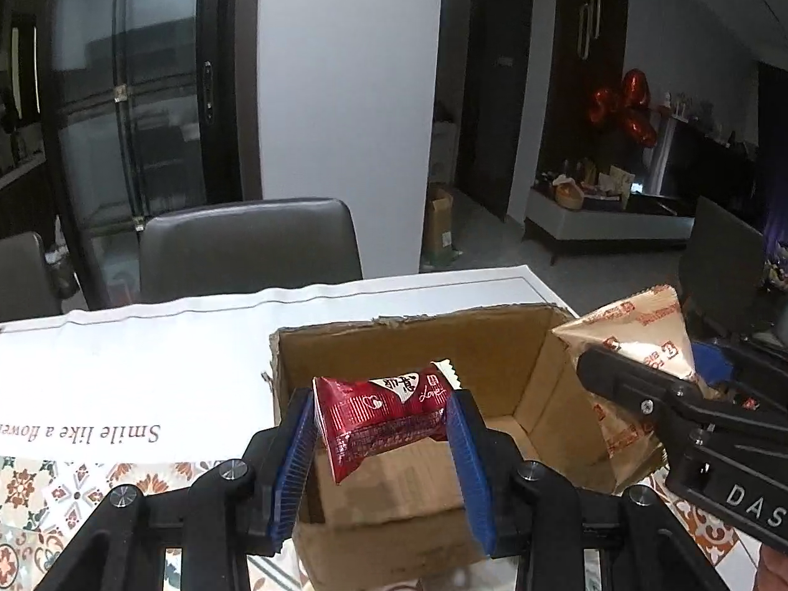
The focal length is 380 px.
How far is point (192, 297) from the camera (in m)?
0.54
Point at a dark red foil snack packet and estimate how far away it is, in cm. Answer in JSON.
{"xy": [363, 419], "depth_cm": 10.8}
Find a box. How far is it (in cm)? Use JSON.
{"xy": [436, 247], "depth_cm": 155.3}
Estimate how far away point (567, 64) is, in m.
1.87
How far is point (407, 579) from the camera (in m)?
0.23
